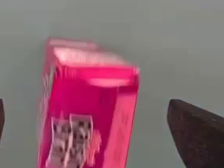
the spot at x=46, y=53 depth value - 0.228 m
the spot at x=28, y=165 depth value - 0.262 m
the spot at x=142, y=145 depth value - 0.282 m
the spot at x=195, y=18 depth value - 0.255 m
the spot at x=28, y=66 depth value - 0.231 m
